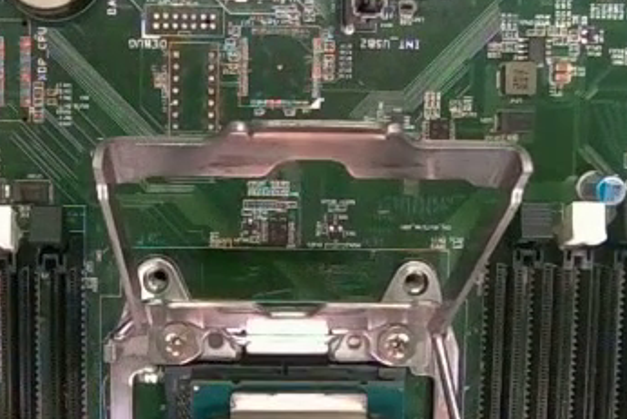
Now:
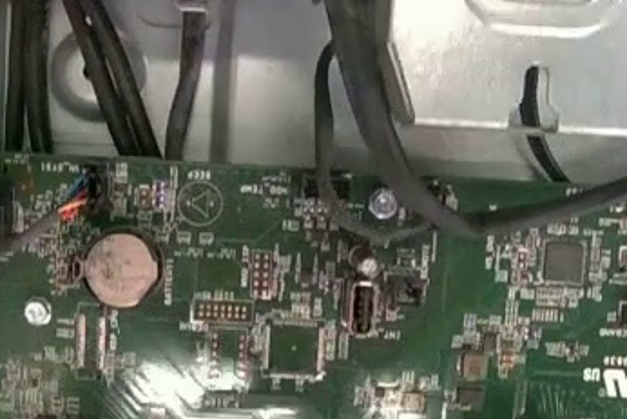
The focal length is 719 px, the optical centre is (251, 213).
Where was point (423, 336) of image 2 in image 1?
[449, 43]
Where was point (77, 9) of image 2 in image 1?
out of view
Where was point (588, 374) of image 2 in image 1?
out of view
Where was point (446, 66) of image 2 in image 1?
out of view
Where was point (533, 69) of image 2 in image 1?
out of view
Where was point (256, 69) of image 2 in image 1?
out of view
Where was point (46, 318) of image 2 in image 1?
out of view
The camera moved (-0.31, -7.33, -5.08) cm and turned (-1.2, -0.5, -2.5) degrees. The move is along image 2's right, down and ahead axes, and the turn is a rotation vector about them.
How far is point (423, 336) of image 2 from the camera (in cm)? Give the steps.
Match in image 1: (449, 43)
Lens distortion: small
Without the rotation = (449, 43) rotated by (1.2, 0.5, 2.5) degrees = (464, 36)
Disparity in y = 36 - 336 = -300 px
Pixels from centre = 36 - 213 = -177 px
Depth = (focal length * move down - pixels from centre * move ahead) / disparity = (719 * (-7.33) - (-177) * (-5.08)) / (-300) = (-5270.27 - 899.16) / (-300) = -6169.43 / (-300) = 20.6 cm
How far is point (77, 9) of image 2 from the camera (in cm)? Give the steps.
Match in image 1: out of view, so can't triangulate
Depth by eye ≈ 20.5 cm
